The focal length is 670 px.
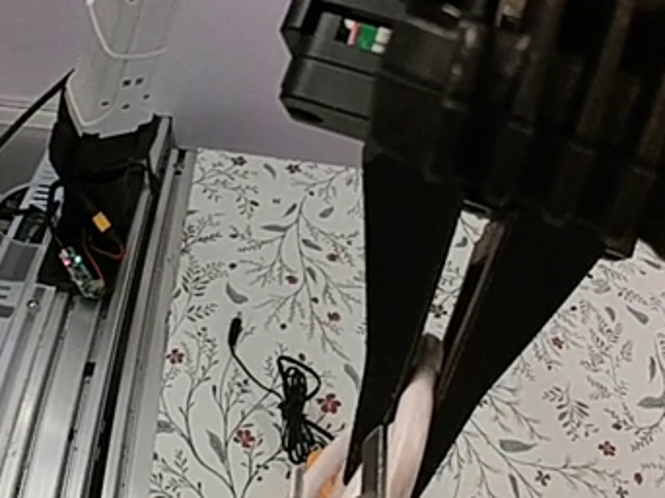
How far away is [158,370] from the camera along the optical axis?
510mm

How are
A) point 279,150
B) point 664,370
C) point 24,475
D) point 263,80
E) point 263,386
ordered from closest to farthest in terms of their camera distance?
1. point 24,475
2. point 263,386
3. point 664,370
4. point 263,80
5. point 279,150

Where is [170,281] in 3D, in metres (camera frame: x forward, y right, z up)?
(0.587, -0.146, -0.030)

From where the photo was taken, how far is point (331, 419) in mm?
510

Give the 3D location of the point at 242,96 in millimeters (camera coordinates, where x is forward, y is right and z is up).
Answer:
(787, -110, 185)

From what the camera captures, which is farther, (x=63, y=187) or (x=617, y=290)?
(x=617, y=290)

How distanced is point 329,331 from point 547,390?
0.679 feet

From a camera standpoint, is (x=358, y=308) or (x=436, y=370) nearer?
(x=436, y=370)

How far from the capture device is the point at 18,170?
0.657m

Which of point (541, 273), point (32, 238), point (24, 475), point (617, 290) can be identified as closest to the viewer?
point (541, 273)

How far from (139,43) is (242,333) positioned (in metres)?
0.256

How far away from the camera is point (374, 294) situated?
132 mm

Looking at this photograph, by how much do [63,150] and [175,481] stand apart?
285 millimetres

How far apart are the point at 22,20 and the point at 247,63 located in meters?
0.279

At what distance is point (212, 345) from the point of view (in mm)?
542

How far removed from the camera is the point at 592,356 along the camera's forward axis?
2.036ft

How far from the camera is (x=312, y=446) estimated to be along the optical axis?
46.0 centimetres

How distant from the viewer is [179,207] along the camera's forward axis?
67.2 centimetres

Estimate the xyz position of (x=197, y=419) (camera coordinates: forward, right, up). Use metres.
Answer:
(0.483, -0.101, -0.129)

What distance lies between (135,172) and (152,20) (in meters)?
0.215

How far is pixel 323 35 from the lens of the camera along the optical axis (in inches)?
4.97

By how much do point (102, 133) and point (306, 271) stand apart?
237 mm

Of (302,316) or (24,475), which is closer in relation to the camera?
(24,475)
